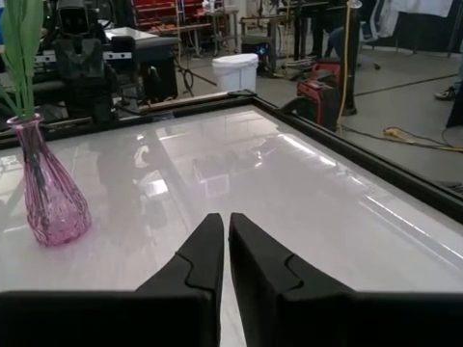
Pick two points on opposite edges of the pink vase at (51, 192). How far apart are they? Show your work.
Physical span: about 14.6 cm
Endpoints: (31, 118), (65, 242)
Span in the image = sqrt((65 - 31)^2 + (242 - 118)^2) = 129 px
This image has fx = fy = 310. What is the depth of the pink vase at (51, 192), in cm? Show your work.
Depth = focal length * physical span / span in the image = 310 * 14.6 / 129 = 35.1 cm
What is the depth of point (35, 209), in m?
0.36
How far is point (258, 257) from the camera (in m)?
0.07
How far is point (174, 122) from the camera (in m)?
0.72
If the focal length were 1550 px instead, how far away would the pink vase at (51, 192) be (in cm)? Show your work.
Depth = focal length * physical span / span in the image = 1550 * 14.6 / 129 = 175.4 cm
